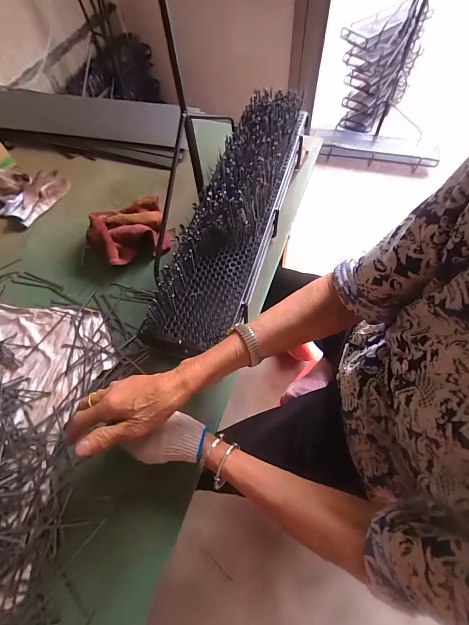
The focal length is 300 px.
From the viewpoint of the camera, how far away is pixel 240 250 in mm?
532

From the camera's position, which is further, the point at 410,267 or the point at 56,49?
the point at 56,49

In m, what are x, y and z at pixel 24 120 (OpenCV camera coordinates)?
(-0.601, -0.551, 0.872)

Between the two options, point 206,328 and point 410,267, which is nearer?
point 410,267

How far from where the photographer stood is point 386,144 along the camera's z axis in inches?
68.40

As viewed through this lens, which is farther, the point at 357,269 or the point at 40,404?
the point at 40,404

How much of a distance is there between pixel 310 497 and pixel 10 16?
1615 mm

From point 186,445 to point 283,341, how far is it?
7.77 inches

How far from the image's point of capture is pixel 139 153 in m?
0.793

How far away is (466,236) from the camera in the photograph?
22.3cm

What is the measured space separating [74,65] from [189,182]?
45.40 inches

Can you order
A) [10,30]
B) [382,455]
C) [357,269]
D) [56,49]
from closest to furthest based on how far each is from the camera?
[357,269], [382,455], [10,30], [56,49]

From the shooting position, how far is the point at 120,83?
4.423 feet

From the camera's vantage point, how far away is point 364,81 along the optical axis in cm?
162.9

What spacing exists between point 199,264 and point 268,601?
0.916m

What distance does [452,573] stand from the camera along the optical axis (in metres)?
0.227

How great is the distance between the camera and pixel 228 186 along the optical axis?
0.543m

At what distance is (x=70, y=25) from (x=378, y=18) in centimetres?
147.6

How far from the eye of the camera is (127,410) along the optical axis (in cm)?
33.3

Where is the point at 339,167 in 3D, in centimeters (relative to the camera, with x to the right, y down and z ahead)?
(56.6, -77.6, 163.2)

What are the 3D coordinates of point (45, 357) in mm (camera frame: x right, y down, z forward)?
(-344, 82, 552)

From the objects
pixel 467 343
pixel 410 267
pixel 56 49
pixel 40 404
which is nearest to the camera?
pixel 467 343

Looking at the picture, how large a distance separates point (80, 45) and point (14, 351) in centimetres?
142.7
